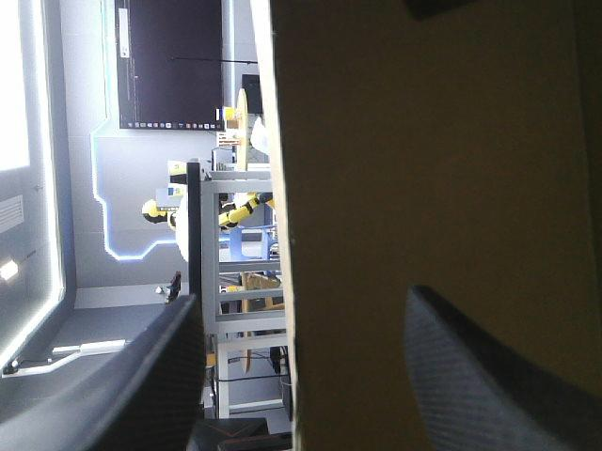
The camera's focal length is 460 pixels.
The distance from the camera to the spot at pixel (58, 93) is 4.6m.
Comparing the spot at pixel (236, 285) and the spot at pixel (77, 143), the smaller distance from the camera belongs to the spot at pixel (236, 285).
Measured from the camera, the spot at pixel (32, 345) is 4.2m away.
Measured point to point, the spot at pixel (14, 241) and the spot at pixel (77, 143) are 1.2m apart.
